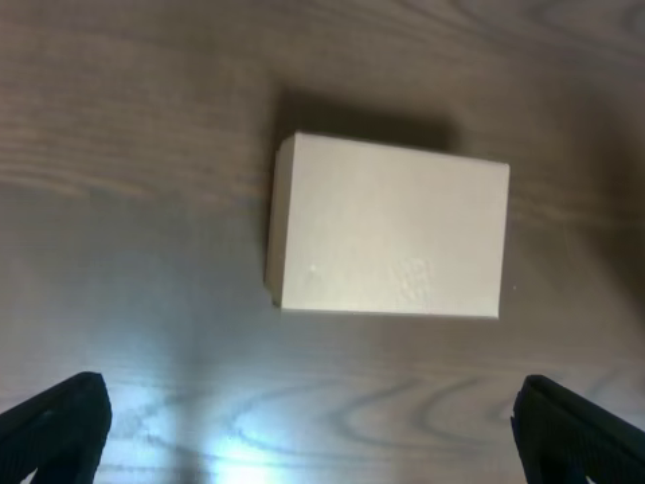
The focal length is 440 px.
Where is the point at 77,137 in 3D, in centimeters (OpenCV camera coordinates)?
(-22.1, -9.4, 38.4)

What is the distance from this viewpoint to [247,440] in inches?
17.10

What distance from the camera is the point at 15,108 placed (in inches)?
14.57

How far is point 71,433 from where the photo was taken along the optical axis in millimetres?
84

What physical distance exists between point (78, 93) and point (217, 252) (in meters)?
0.189

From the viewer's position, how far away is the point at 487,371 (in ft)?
1.666

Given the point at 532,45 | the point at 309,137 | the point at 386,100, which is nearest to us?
the point at 309,137

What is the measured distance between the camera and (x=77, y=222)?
0.386 meters

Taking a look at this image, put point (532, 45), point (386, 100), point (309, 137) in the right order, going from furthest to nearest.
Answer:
point (532, 45), point (386, 100), point (309, 137)

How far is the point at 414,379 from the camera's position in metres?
0.483

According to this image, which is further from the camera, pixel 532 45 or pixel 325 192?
pixel 532 45

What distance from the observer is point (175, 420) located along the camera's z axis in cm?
41.5

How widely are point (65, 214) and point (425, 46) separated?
40.1 cm

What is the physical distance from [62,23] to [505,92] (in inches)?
18.11

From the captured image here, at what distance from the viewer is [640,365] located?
57.0 centimetres

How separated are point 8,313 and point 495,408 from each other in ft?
1.689

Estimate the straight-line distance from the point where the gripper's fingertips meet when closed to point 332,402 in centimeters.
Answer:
38.7

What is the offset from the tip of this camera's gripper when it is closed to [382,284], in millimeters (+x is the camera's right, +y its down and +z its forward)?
(52, 1, 262)

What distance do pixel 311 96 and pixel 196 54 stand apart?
0.383ft

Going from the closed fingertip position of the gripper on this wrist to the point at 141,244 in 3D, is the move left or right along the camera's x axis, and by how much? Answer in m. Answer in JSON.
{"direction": "left", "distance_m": 0.165}

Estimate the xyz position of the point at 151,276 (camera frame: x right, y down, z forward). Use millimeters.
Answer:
(-161, 32, 405)

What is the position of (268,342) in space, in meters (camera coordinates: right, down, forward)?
(-0.055, 0.101, 0.437)

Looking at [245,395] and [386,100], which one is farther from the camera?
[386,100]

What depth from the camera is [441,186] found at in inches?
14.57

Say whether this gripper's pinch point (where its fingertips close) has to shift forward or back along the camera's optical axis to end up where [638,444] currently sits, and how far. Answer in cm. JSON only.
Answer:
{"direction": "back", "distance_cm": 2.9}

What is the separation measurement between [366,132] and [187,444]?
1.184ft

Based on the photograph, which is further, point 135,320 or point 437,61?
point 437,61
